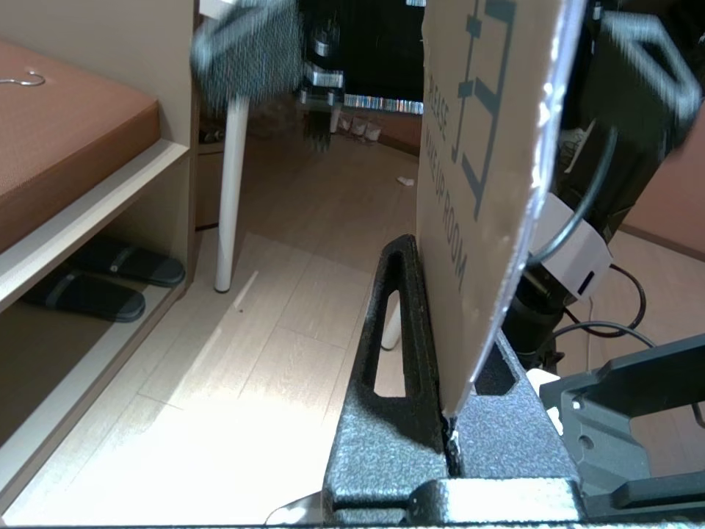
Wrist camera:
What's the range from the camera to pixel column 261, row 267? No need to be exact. Approximately 1.4 metres
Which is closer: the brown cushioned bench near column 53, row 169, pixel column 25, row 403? The brown cushioned bench near column 53, row 169
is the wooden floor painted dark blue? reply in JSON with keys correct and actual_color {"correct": false, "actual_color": "light beige wood"}
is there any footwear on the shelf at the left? Yes, dark slippers.
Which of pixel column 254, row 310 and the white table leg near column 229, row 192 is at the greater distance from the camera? Pixel column 254, row 310
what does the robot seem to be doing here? It seems to be holding a flat cardboard piece in its gripper, maybe to move it somewhere.
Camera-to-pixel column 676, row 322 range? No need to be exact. Approximately 1.7 metres
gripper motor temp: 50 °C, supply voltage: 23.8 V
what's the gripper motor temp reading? 50 °C
